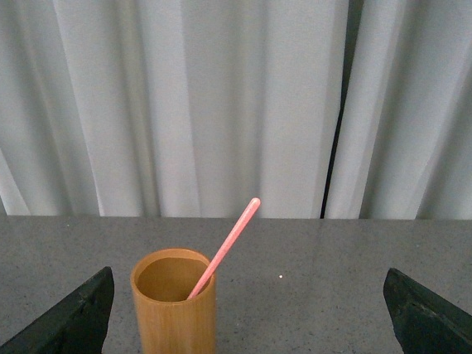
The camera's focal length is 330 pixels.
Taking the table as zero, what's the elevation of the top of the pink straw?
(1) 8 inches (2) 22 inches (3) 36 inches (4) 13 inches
1
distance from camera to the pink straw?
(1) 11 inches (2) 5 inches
1
